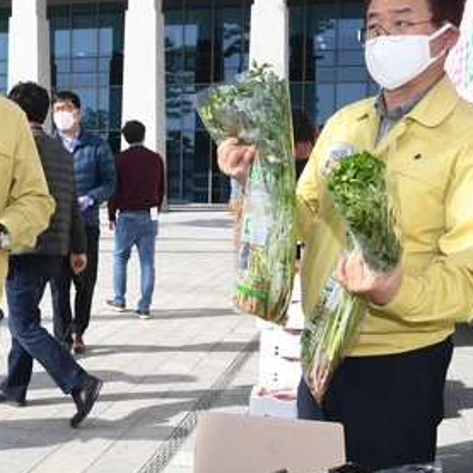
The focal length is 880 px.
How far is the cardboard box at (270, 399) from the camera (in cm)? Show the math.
Edge pixels: (249, 401), (296, 401)
True span ≈ 26.8 cm
Span in pixels = 296 − 249 = 47 px
Distance = focal length × true span / span in pixels = 880 × 26.8 / 47 = 501.8 cm
